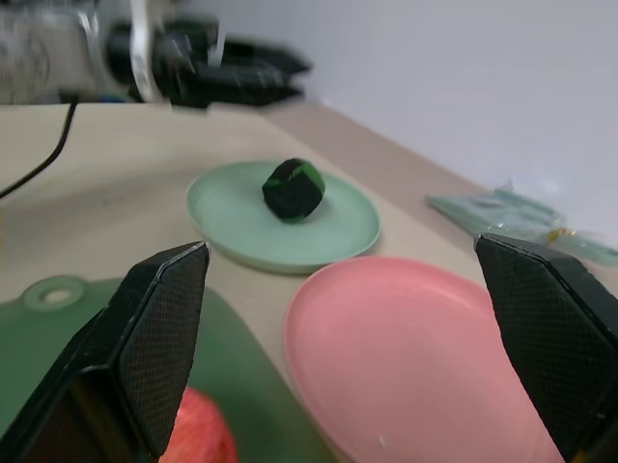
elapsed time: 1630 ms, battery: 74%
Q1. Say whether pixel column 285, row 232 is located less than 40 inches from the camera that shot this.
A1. yes

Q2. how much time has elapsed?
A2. 1630 ms have elapsed.

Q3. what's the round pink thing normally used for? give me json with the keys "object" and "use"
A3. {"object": "pink plate", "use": "serving or holding food"}

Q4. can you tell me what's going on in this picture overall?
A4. a gripper's two dark fingers are reaching over a pale table with a pink plate, a mint green plate and a flat green board on it. there's a small dark green and black lump on the mint plate and something round and red by the board. another robotic-looking arm is blurry at the upper left, and a crumpled plastic bag sits at the right.

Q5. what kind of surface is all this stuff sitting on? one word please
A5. table

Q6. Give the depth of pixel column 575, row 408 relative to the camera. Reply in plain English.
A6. Pixel column 575, row 408 has a depth from the camera of 2.6 inches.

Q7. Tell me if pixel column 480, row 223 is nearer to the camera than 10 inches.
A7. no

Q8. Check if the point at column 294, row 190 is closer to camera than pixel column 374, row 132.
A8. yes

